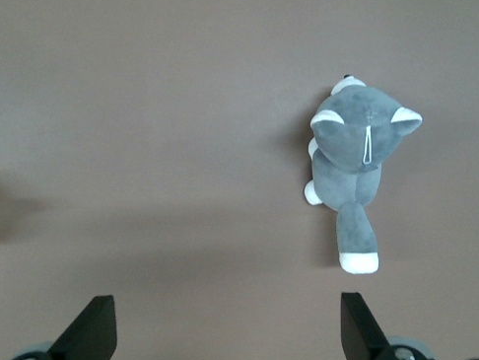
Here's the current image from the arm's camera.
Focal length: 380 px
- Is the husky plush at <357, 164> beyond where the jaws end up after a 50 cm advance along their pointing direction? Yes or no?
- no
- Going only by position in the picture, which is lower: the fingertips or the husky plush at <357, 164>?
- the fingertips
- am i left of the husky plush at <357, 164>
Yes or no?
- yes
